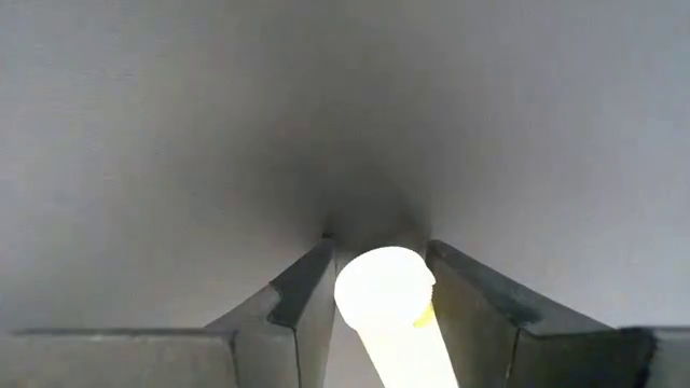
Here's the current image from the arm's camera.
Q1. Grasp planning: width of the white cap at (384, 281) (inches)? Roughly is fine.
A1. Probably around 1 in.

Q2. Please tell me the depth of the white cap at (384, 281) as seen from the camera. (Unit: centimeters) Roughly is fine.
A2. Depth: 9 cm.

